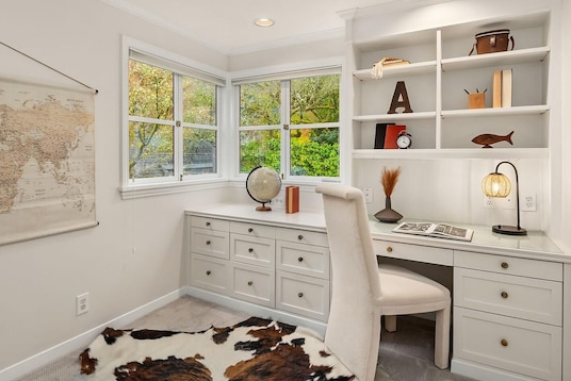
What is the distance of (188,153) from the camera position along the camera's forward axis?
336 centimetres

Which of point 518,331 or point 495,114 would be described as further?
point 495,114

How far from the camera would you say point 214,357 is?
225 centimetres

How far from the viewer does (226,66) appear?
3729 mm

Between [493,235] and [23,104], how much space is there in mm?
2893

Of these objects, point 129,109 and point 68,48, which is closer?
point 68,48

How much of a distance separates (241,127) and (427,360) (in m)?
2.62

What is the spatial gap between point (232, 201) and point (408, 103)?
6.45 ft

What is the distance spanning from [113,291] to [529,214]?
2.95 meters

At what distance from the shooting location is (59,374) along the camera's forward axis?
6.81 ft

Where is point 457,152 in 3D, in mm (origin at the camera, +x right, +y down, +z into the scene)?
(1147, -254, 2467)

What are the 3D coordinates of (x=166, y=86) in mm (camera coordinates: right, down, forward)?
(-1030, -900, 3110)

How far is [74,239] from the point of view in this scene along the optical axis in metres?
2.32

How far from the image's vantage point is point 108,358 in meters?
2.20

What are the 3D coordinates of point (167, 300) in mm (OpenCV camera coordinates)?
(-1012, 944, 3085)

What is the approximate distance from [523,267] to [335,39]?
2.26 metres

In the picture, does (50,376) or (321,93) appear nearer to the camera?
(50,376)

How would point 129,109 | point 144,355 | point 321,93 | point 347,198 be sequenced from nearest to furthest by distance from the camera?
point 347,198 < point 144,355 < point 129,109 < point 321,93

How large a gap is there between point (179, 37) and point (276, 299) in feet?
7.69

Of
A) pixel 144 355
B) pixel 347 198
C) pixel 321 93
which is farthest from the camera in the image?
pixel 321 93

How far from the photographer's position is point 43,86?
2.09m

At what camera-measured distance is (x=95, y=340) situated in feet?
7.82

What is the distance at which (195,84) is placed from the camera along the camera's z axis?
342 cm
